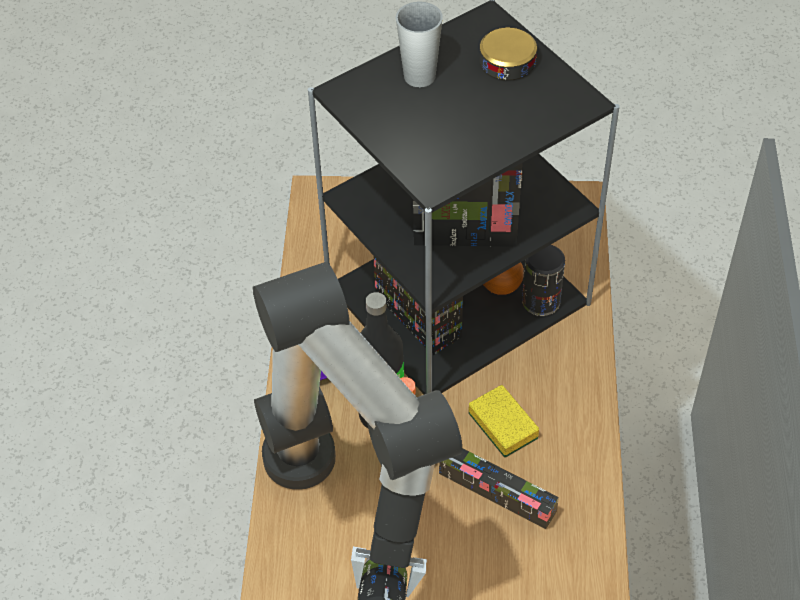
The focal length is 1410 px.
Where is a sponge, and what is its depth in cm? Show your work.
Location: (503, 421)
Edges: (483, 395), (524, 446)
Size in the image = √((524 − 483)² + (446 − 395)²) = 65 px
True size ≈ 10.9 cm
Depth = focal length × true size ÷ size in the image = 1410 × 10.9 ÷ 65 = 236.4 cm
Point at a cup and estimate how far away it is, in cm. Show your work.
Location: (419, 41)
Edges: (399, 44), (438, 44)
Size in the image = 438 − 399 = 39 px
True size ≈ 5.6 cm
Depth = focal length × true size ÷ size in the image = 1410 × 5.6 ÷ 39 = 202.5 cm
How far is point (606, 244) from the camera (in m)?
2.52
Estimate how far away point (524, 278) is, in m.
2.37
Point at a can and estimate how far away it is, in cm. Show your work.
Location: (508, 53)
Edges: (480, 54), (535, 54)
Size in the image = 535 − 480 = 55 px
True size ≈ 8.1 cm
Depth = focal length × true size ÷ size in the image = 1410 × 8.1 ÷ 55 = 207.7 cm
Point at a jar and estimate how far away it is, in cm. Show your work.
Location: (382, 582)
Edges: (361, 578), (406, 582)
Size in the image = √((406 − 361)² + (582 − 578)²) = 45 px
True size ≈ 6.1 cm
Depth = focal length × true size ÷ size in the image = 1410 × 6.1 ÷ 45 = 191.1 cm
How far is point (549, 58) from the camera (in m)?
2.13
